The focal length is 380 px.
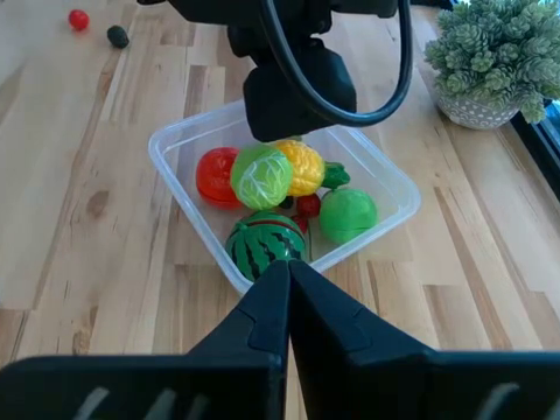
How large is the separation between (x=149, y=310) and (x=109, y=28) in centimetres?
39.7

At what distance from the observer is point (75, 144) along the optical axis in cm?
38.8

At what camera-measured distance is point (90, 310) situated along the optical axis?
287 millimetres

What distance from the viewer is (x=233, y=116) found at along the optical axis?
357mm

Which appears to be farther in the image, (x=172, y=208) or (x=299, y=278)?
(x=172, y=208)

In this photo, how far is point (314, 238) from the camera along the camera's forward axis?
359mm

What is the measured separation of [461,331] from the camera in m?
0.34

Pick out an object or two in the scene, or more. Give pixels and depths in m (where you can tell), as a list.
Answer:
- clear tupperware (181, 154)
- striped melon ball (266, 244): 0.273 m

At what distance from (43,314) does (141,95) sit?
0.28m

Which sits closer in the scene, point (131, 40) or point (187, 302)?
point (187, 302)

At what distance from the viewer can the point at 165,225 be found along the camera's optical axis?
1.135 feet

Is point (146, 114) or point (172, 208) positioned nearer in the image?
point (172, 208)

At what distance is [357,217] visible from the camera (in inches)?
12.86

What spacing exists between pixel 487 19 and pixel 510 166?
0.17 m

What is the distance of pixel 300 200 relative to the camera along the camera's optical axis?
14.31 inches

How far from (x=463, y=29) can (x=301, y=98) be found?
1.013 feet

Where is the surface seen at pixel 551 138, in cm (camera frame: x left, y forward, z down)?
(-33.9, 49.7, -9.0)

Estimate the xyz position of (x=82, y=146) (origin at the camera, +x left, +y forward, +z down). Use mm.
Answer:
(211, 387, -68)
